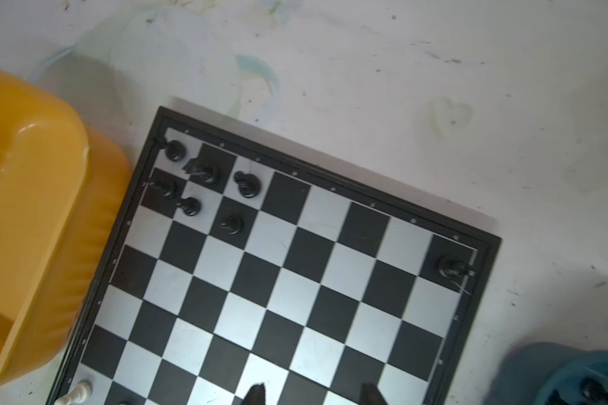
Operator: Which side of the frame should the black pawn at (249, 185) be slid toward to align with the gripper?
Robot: Right
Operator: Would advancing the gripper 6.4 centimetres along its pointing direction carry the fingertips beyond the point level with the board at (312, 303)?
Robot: No
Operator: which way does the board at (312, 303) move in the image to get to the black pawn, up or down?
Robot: Up
